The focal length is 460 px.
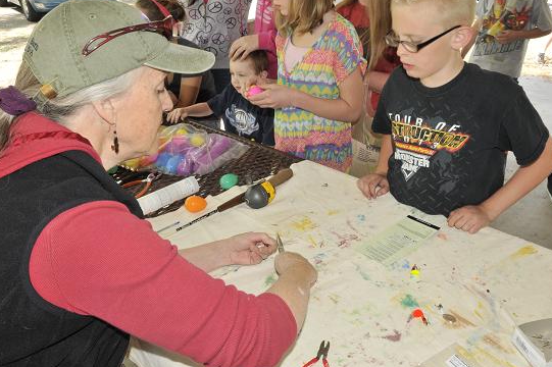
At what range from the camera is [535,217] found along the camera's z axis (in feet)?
10.4

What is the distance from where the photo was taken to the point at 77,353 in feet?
3.21

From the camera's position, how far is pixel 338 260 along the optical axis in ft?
4.30

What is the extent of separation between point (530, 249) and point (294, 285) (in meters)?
0.72

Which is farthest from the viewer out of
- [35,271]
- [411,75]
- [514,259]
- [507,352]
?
[411,75]

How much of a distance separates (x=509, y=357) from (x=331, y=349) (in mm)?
388

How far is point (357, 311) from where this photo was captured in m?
1.13

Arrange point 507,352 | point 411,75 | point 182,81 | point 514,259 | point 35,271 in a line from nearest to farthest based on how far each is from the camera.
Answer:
1. point 35,271
2. point 507,352
3. point 514,259
4. point 411,75
5. point 182,81

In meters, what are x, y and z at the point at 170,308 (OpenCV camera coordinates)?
(-0.18, 0.22, 0.81)

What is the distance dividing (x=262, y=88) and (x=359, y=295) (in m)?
1.05

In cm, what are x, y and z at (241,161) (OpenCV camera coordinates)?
(-14, -9, 189)

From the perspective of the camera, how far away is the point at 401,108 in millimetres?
1633

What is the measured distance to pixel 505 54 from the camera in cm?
304

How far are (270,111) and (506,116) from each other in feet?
4.36

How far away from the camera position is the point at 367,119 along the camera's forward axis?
2.60 meters

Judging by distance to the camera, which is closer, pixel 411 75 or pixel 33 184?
pixel 33 184

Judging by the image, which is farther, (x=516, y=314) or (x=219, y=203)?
(x=219, y=203)

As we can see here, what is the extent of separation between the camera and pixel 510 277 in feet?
3.96

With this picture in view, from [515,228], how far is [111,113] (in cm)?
289

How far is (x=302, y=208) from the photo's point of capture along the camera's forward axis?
61.5 inches

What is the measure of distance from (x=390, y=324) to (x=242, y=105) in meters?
1.66

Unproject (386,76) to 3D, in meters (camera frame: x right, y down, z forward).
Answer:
(0.56, -0.54, 2.30)

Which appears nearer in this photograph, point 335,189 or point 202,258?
point 202,258
